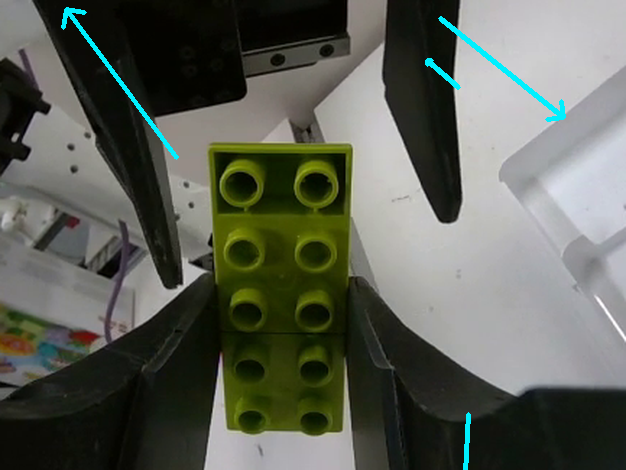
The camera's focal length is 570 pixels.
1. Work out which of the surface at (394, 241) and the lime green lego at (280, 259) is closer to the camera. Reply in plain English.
The nearer one is the lime green lego at (280, 259).
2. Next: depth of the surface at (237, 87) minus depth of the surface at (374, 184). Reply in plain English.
Close to -440 mm.
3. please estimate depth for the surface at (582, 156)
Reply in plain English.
474 mm or so.
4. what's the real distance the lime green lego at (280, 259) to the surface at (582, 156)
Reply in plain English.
423 mm or so.
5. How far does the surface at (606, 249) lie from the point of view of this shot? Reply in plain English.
It's 424 mm away.
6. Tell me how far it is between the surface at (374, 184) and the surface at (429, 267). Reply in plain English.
Roughly 148 mm.
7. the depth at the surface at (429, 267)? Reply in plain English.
544 mm from the camera.
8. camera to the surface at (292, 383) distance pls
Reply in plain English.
Roughly 142 mm.
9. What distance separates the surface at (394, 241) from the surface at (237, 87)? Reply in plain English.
roughly 400 mm
